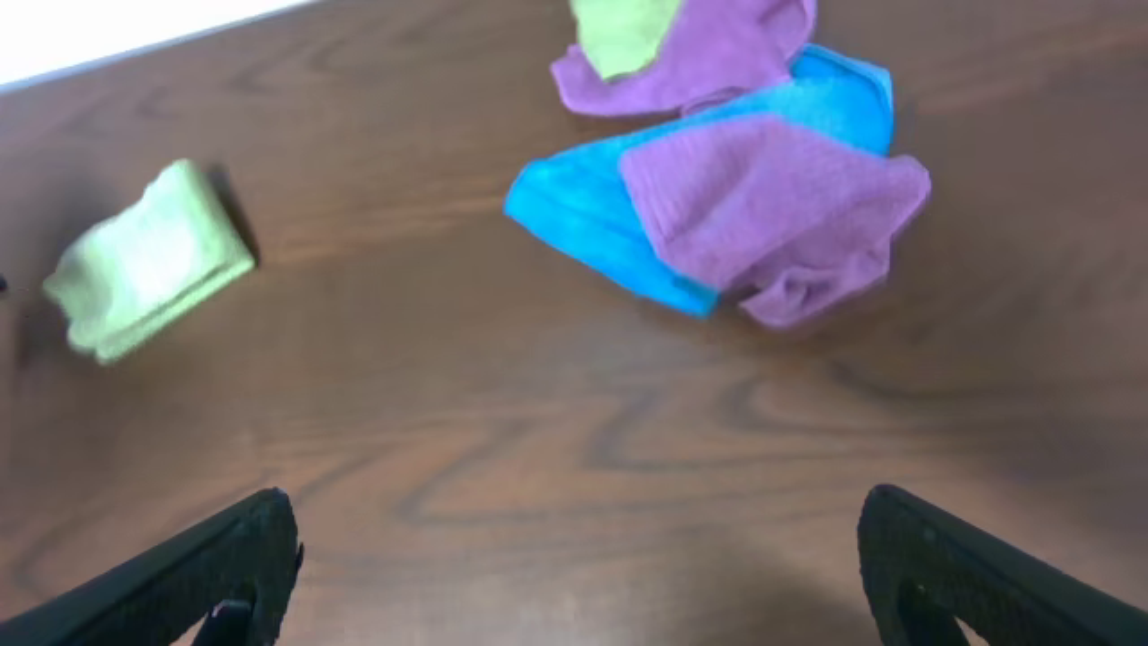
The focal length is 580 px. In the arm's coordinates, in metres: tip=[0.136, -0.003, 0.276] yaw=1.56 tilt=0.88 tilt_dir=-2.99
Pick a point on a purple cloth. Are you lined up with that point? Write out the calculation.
Purple cloth: at (775, 209)
Going straight down, the gripper lands at: (663, 577)
Offset right in the image ≈ 0.082 m
Offset up in the image ≈ 0.198 m
Image right, in the arm's axes = (cos(yaw), sin(yaw)) = (cos(1.56), sin(1.56)) = (0.011, 1.000)
Image up, in the arm's axes = (-sin(yaw), cos(yaw)) = (-1.000, 0.011)
Move = offset right × image right + offset up × image up = 0.082 × (0.011, 1.000) + 0.198 × (-1.000, 0.011) = (-0.197, 0.084) m
Goal = tip + move = (0.136, -0.003) + (-0.197, 0.084) = (-0.061, 0.081) m
Length of the move = √((-0.197)² + 0.084²) = 0.214 m
Lined up (within 0.02 m)? 0.214 ≥ 0.02, so no
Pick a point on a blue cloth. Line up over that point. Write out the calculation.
Blue cloth: at (567, 200)
Going straight down, the gripper lands at: (663, 577)
Offset right in the image ≈ -0.059 m
Offset up in the image ≈ 0.276 m
Image right, in the arm's axes = (cos(yaw), sin(yaw)) = (cos(1.56), sin(1.56)) = (0.011, 1.000)
Image up, in the arm's axes = (-sin(yaw), cos(yaw)) = (-1.000, 0.011)
Move = offset right × image right + offset up × image up = -0.059 × (0.011, 1.000) + 0.276 × (-1.000, 0.011) = (-0.277, -0.056) m
Goal = tip + move = (0.136, -0.003) + (-0.277, -0.056) = (-0.141, -0.059) m
Length of the move = √((-0.277)² + (-0.056)²) = 0.283 m
Lined up before moving (within 0.02 m)? 0.283 ≥ 0.02, so no
